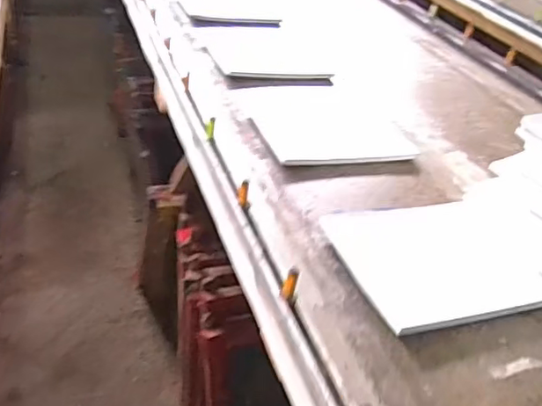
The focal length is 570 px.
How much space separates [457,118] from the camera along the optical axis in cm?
124.5

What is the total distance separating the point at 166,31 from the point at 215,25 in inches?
6.77

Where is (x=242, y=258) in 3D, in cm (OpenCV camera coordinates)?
(-4.0, 7.7, 78.5)

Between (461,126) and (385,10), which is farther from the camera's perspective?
(385,10)

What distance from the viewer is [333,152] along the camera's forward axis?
1057 mm

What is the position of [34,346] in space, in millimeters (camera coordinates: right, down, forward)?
(-682, 416, 1617)

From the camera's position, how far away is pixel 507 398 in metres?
0.661

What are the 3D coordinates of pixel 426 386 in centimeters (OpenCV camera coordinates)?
(17.6, 20.8, 65.4)

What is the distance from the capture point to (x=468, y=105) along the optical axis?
1.296m

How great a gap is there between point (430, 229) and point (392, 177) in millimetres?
154

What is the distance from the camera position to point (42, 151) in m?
2.519

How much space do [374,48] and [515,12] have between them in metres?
0.671

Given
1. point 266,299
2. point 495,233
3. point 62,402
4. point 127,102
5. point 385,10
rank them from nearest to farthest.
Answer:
point 266,299, point 495,233, point 62,402, point 385,10, point 127,102

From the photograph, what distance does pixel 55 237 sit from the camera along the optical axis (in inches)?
78.52

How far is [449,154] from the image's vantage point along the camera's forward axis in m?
1.104

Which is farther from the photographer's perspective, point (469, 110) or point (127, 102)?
point (127, 102)

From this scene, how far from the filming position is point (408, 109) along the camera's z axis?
4.122 feet

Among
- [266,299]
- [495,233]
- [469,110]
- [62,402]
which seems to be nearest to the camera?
[266,299]

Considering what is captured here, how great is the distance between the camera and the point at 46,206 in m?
2.156

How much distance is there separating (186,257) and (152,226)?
12.01 inches

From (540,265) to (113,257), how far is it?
1.475 m

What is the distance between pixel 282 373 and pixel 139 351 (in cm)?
109.7
